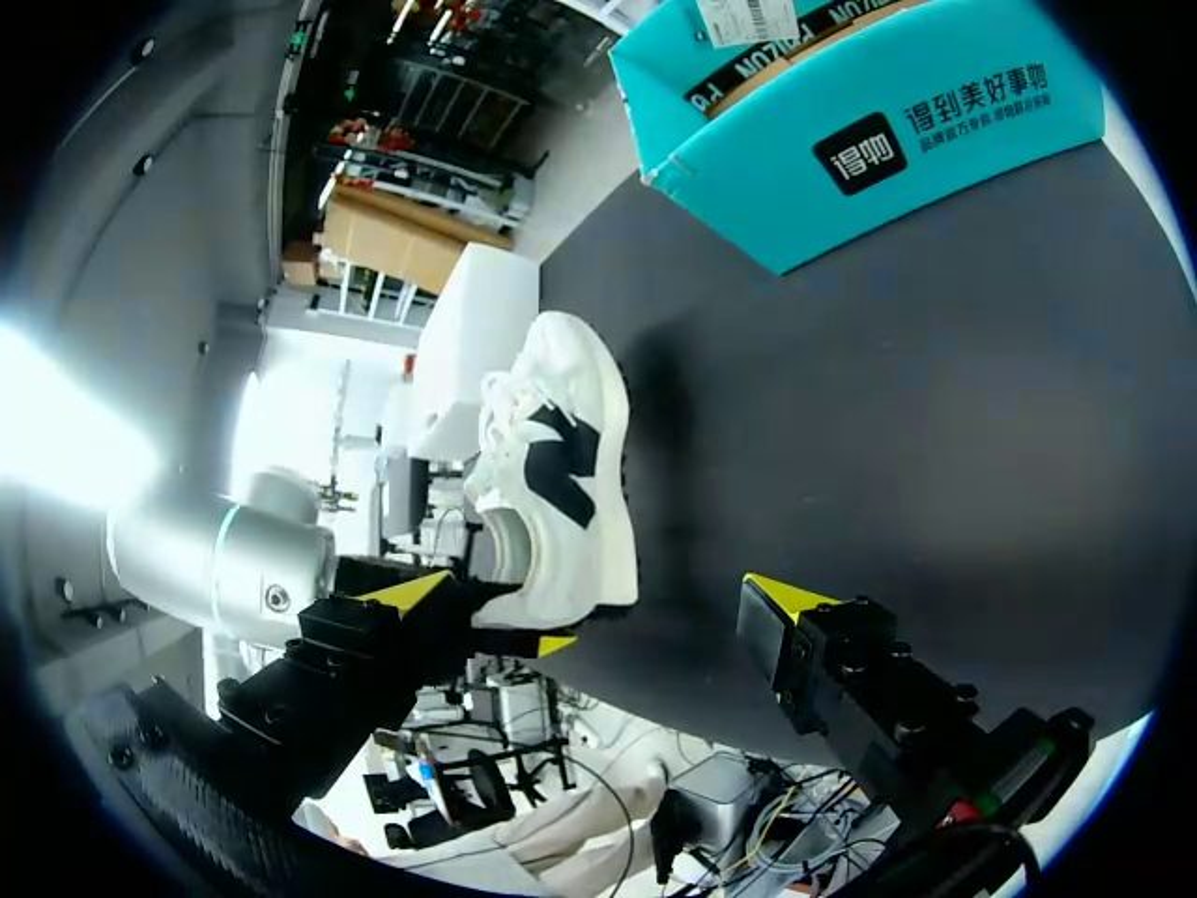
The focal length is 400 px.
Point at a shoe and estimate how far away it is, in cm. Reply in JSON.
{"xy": [554, 416], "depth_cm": 31.5}
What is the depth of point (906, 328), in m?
0.206
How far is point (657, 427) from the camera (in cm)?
39.9
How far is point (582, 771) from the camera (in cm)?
155.0
